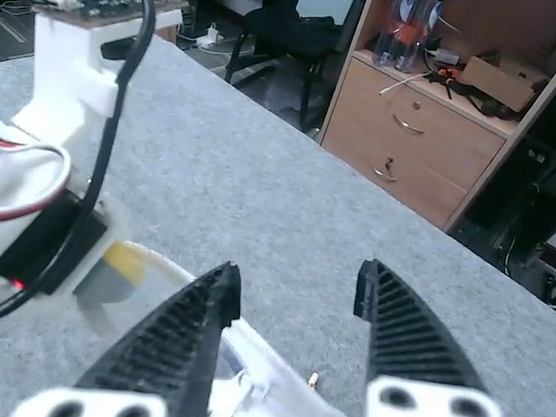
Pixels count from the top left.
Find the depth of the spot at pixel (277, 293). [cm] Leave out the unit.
40.0
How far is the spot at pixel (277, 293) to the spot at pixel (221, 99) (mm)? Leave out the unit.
329
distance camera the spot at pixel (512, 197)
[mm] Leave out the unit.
1501
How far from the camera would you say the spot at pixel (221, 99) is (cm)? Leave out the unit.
60.5
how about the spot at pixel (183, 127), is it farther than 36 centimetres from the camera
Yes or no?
Yes
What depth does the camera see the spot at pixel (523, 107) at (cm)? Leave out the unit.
114.0
